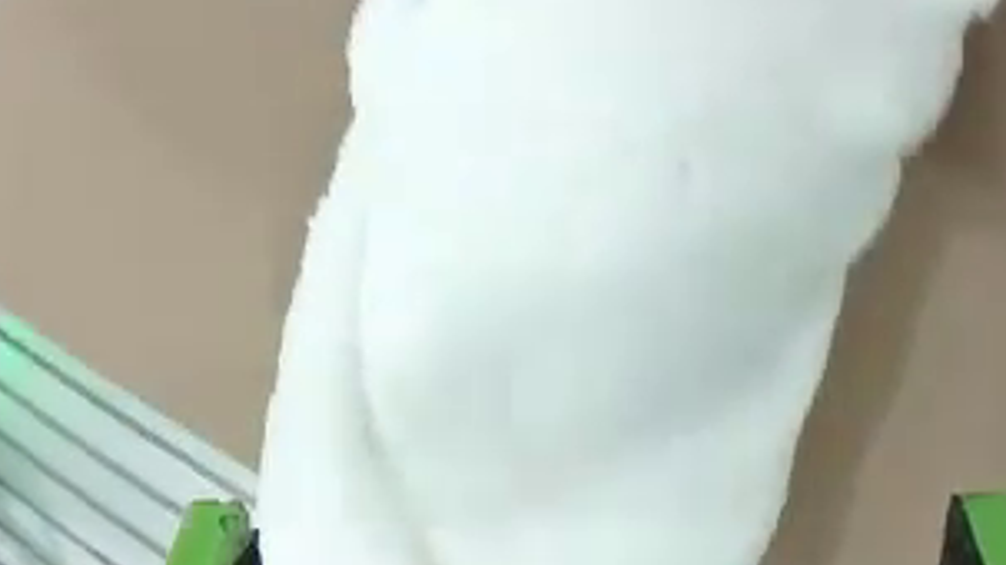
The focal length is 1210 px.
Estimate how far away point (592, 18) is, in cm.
13.3
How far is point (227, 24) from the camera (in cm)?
24.7
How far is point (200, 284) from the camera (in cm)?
27.0
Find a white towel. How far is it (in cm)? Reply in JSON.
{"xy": [652, 177], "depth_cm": 13.9}
